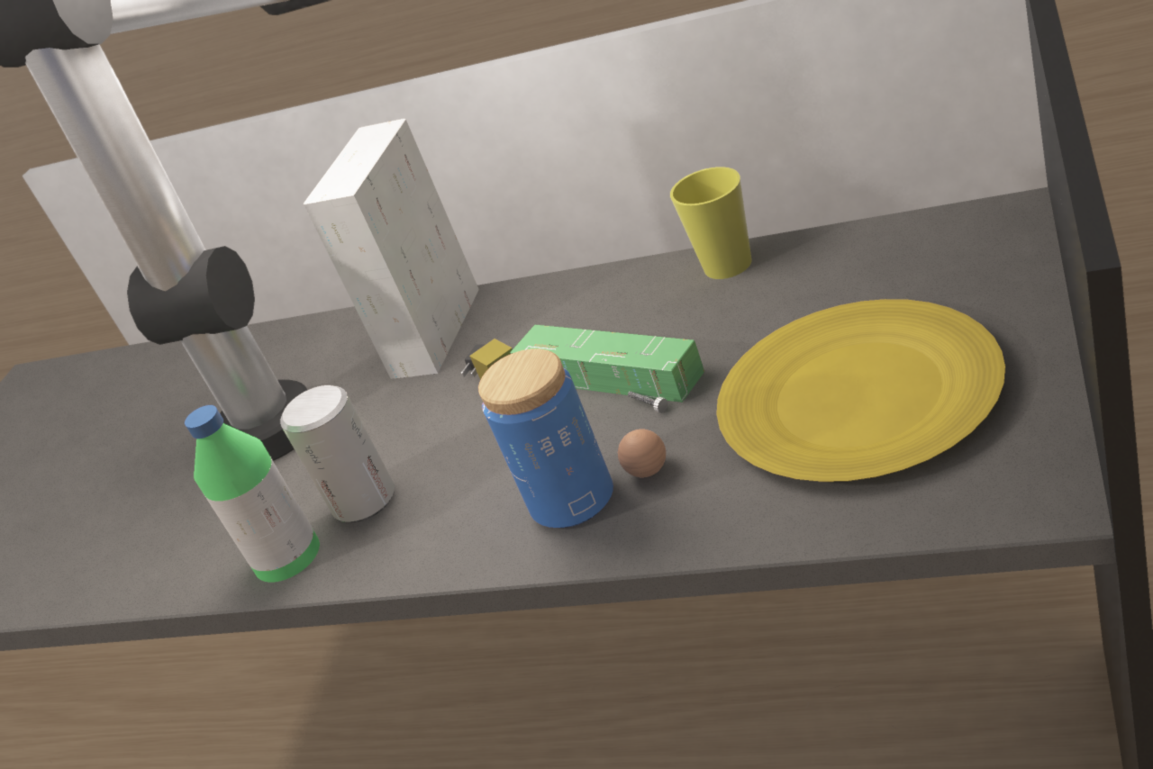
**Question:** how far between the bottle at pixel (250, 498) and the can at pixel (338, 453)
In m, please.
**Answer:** Approximately 0.09m.

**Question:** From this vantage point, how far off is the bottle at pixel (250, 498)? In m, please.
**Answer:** Approximately 1.14m.

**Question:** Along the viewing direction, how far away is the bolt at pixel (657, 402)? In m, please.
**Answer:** Approximately 1.21m.

